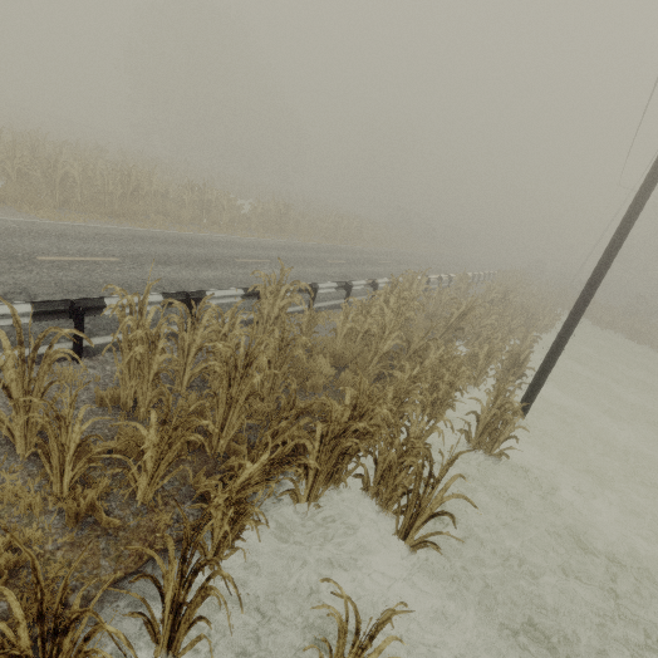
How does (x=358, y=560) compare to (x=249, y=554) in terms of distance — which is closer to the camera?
(x=249, y=554)

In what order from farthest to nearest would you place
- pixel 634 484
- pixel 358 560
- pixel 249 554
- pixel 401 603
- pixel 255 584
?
pixel 634 484 > pixel 358 560 > pixel 249 554 > pixel 255 584 > pixel 401 603

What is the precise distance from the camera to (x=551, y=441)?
9.87 m

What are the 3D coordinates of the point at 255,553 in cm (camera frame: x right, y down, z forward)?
(-84, 262, 460)

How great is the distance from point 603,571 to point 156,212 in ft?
65.0

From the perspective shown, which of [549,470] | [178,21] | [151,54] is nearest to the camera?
[549,470]

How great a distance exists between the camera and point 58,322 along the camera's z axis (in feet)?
23.0

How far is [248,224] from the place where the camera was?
22951mm

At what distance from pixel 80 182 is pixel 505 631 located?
18407 mm

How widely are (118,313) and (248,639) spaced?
3.98m

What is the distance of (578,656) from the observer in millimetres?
4420

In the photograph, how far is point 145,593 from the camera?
374cm

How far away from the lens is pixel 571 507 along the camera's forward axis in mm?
7279

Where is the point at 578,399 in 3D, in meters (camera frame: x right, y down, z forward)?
(9.16, 2.62, 13.99)

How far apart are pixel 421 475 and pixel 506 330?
12.7m

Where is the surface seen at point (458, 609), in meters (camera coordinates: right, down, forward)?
(1.59, 3.43, 4.60)

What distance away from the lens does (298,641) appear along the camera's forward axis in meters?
3.84

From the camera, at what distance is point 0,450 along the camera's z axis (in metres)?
4.49

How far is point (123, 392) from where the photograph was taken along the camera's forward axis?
5.62 m

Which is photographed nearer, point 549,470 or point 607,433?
point 549,470

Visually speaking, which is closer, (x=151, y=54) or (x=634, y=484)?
(x=634, y=484)
